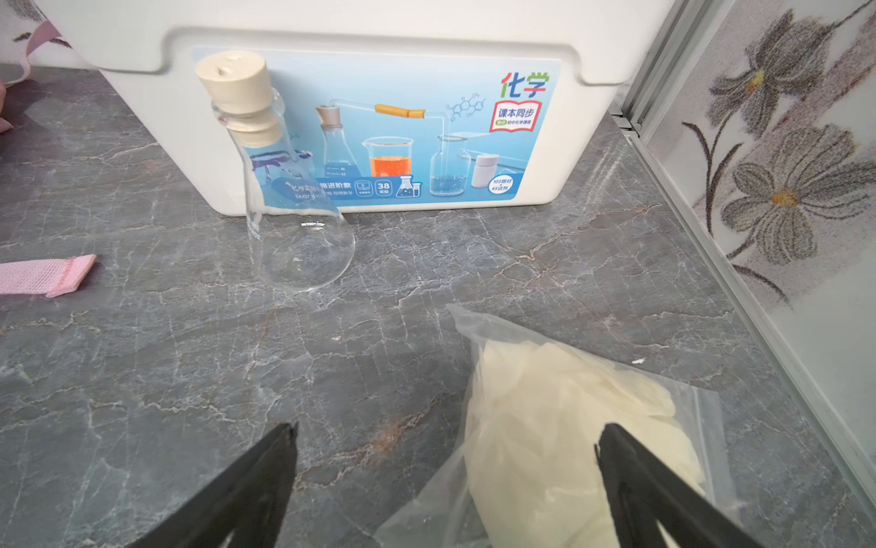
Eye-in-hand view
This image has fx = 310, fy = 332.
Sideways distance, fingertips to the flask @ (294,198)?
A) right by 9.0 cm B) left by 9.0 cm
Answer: B)
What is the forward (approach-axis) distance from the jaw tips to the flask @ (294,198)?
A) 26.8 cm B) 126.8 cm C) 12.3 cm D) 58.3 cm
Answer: C)
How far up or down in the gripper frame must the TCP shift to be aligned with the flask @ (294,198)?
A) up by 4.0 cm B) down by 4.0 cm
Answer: A)
